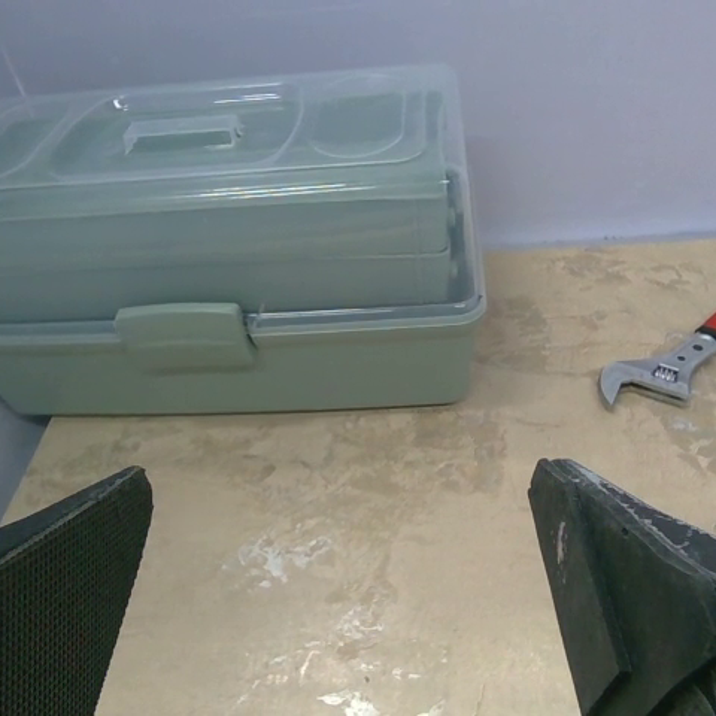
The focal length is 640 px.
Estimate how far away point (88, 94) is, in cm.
52.6
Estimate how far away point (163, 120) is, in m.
0.479
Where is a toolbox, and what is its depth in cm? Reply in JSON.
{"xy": [184, 246], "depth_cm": 42.8}
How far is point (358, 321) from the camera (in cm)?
44.9
